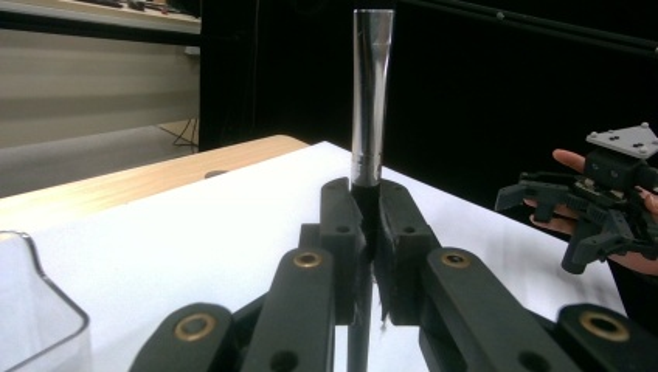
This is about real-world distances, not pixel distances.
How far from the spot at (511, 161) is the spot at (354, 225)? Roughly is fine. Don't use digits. Forty-four inches
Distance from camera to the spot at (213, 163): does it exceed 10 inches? Yes
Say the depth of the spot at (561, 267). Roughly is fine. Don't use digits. Eighteen inches
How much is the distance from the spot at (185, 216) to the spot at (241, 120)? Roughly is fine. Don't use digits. Forty-eight inches
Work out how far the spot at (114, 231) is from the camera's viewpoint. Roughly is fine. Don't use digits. Twelve inches
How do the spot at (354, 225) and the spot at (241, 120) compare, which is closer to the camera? The spot at (354, 225)
